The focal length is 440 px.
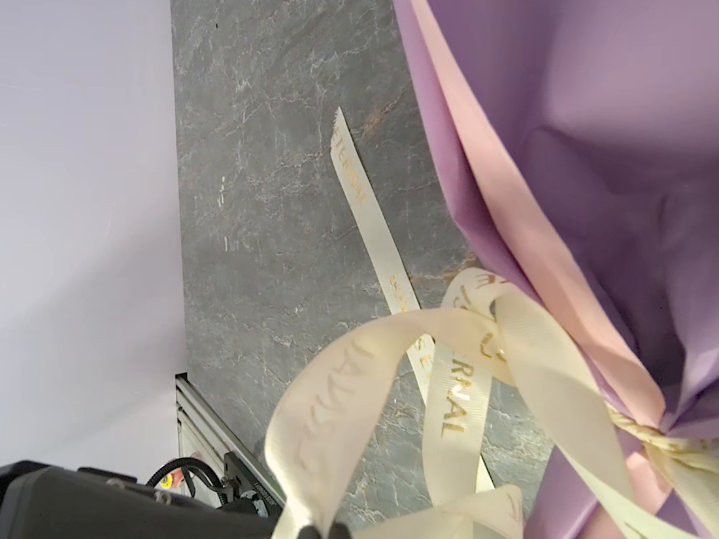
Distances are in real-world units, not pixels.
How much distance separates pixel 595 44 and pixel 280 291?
33.5cm

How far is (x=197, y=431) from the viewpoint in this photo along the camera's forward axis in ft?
2.094

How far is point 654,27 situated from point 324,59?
0.877 feet

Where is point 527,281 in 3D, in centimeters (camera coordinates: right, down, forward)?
(5.8, 0.5, 16.1)

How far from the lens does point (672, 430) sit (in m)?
0.138

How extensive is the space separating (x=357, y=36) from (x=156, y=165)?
43.4 centimetres

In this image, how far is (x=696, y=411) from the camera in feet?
0.443

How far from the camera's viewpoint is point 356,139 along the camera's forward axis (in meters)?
0.318

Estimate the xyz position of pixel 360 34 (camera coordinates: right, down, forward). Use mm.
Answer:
(-1, -147, 307)

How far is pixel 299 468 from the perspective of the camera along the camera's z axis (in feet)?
0.310

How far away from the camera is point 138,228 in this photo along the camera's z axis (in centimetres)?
62.6

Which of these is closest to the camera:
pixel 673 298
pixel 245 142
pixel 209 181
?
pixel 673 298

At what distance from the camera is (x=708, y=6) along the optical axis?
9.8 centimetres

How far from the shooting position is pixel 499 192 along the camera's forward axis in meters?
0.147

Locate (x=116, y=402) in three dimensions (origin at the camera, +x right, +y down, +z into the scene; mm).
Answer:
(-381, 194, 645)

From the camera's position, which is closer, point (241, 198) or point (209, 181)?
point (241, 198)

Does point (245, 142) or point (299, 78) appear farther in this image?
point (245, 142)

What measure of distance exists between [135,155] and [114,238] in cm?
11.6

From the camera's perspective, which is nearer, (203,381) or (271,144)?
(271,144)

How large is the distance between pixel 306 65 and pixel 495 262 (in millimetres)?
259

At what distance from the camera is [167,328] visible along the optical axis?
67.3 cm

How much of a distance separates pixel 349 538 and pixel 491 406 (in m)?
0.182

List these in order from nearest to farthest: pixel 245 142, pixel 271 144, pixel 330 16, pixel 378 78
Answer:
pixel 378 78 → pixel 330 16 → pixel 271 144 → pixel 245 142
